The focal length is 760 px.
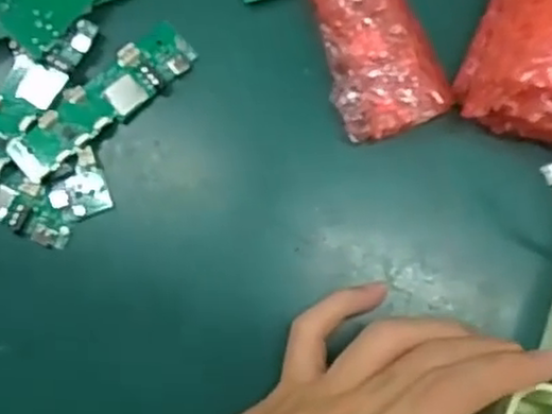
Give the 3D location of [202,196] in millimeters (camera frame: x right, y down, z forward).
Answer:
(-34, -5, 343)

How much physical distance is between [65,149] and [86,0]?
0.223 ft

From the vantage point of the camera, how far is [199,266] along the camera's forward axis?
1.113 ft

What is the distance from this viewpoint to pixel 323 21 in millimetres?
331

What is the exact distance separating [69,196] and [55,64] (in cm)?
5.9

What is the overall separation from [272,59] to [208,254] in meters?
0.093

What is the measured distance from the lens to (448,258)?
0.337 m

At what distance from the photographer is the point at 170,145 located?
0.344m

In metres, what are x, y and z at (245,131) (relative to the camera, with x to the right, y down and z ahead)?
(-0.014, -0.035, 0.347)

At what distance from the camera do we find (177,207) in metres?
0.342

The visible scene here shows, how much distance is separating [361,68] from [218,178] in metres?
0.080

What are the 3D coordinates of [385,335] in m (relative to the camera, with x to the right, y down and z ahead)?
(0.042, 0.049, 0.289)

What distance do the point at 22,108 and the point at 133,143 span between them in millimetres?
51

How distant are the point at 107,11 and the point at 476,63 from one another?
167mm

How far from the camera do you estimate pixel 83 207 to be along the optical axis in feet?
1.110

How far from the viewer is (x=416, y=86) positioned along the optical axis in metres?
0.321

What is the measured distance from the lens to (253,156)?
34.7cm

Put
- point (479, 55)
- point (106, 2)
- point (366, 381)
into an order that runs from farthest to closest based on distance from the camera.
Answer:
1. point (106, 2)
2. point (479, 55)
3. point (366, 381)

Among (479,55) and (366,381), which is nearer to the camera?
(366,381)

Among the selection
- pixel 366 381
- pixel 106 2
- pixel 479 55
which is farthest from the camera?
pixel 106 2

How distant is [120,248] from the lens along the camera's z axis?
13.29 inches

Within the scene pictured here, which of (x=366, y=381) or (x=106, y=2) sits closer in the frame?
(x=366, y=381)
